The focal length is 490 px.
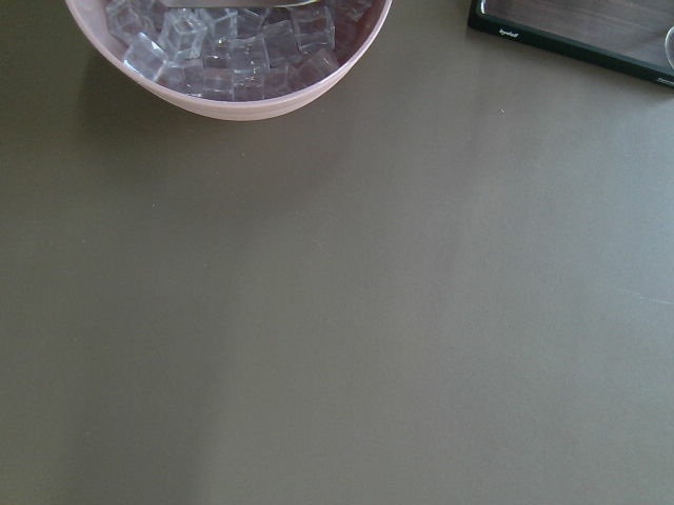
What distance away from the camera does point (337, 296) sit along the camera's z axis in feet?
1.194

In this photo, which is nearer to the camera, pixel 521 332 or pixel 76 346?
pixel 76 346

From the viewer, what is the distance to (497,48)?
403 millimetres

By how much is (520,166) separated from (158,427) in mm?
337

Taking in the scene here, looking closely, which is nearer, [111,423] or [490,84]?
[111,423]

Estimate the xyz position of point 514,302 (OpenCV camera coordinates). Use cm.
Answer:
(13.7, 4.0, 38.0)

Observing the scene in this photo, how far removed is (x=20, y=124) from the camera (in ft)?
1.151

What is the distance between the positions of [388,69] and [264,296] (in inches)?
8.02

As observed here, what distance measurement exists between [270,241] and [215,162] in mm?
72

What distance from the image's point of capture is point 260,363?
0.352 meters

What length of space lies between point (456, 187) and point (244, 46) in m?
0.188

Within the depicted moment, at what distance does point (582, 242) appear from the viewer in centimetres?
39.2

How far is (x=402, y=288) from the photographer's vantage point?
0.370m

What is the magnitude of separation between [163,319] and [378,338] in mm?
156

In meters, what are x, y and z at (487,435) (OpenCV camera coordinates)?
(0.112, 0.138, 0.365)

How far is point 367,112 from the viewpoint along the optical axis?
0.383 m

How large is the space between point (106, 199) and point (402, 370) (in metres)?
0.250

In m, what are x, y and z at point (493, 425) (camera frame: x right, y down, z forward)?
(0.117, 0.132, 0.367)

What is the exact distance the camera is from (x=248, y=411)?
347mm

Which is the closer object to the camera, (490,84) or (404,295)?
(404,295)

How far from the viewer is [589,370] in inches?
14.98
